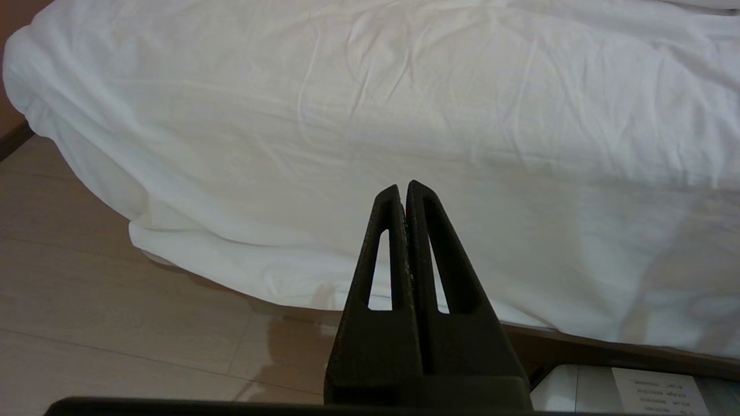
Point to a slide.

I can't answer that: there isn't a slide in the photo.

